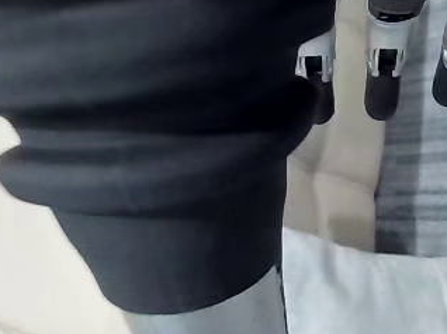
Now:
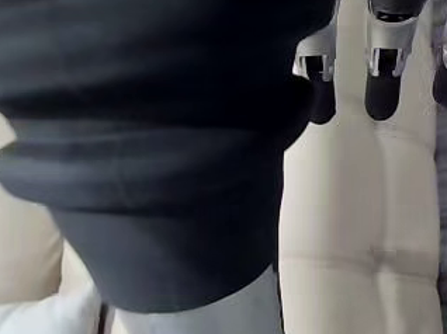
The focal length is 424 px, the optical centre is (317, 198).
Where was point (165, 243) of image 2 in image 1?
on the gripper
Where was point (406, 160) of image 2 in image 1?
[356, 66]
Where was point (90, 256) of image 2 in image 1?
on the gripper
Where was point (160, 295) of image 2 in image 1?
on the gripper
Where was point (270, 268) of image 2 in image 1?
on the gripper
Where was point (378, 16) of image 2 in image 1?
on the gripper
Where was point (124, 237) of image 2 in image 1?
on the gripper
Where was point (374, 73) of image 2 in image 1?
on the gripper
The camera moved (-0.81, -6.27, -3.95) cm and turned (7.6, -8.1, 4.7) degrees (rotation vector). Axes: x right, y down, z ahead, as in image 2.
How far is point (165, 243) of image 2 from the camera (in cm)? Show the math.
Same point in image 1: it moves with the camera, so can't triangulate
Estimated depth ~ 5.9 cm
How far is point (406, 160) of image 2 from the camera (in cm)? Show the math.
Same point in image 1: (356, 66)
Lens distortion: small
With the camera's turn undone = (356, 66) rotated by (-7.6, 8.1, -4.7) degrees = (407, 118)
Parallax in y = 118 - 160 = -42 px
Pixels from centre = 118 - 198 = -80 px
Depth = (focal length * move down - pixels from centre * move ahead) / parallax = (424 * (-6.27) - (-80) * (-3.95)) / (-42) = (-2658.48 - 316) / (-42) = -2974.48 / (-42) = 70.8 cm
